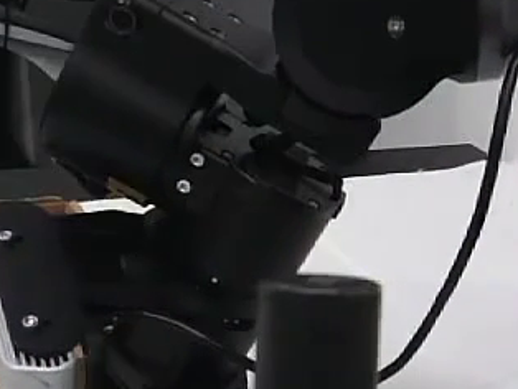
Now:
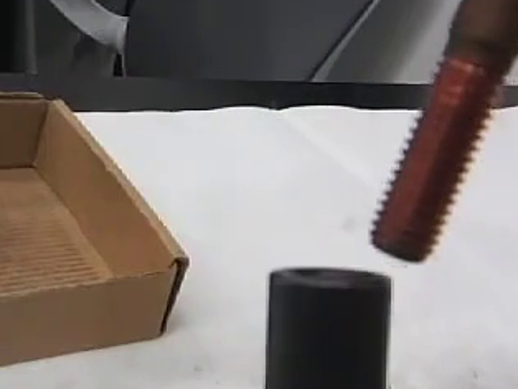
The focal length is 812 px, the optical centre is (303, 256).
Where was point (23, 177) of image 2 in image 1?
hidden
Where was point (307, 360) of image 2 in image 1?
moved
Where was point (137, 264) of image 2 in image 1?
hidden
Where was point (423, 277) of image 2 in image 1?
hidden
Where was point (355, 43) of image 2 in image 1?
hidden
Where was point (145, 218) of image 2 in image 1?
hidden
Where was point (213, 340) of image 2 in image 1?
out of view
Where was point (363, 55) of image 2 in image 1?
hidden
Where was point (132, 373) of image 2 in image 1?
out of view
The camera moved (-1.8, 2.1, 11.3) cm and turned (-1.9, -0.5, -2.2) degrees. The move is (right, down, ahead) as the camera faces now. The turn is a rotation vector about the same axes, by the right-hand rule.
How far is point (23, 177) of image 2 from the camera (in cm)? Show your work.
In image 1: hidden, so can't triangulate
Depth by eye ≈ 43.1 cm
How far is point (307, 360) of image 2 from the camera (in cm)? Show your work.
In image 1: it moved, so can't triangulate
Depth by eye ≈ 11.2 cm
